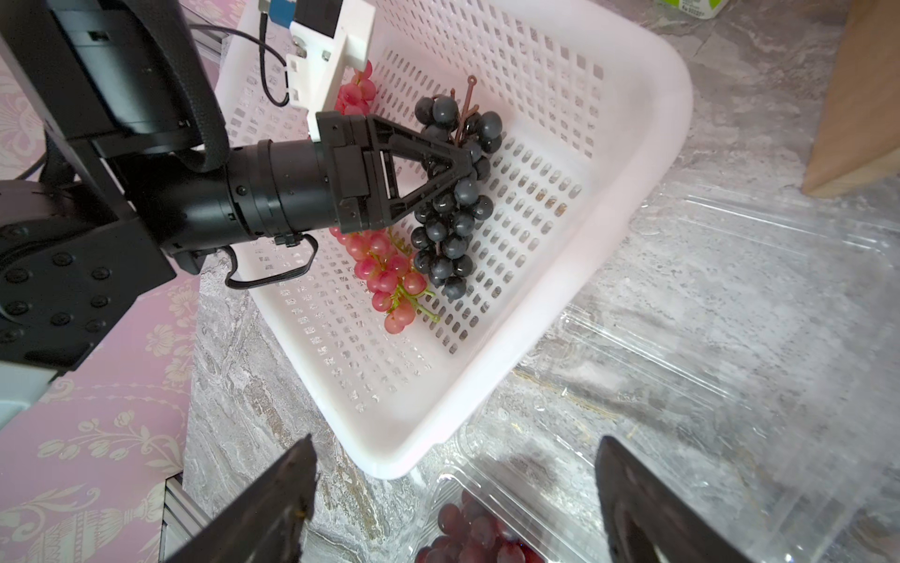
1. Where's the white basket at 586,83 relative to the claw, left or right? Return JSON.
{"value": "right"}
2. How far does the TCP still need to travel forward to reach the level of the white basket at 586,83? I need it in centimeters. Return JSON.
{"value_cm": 13.2}
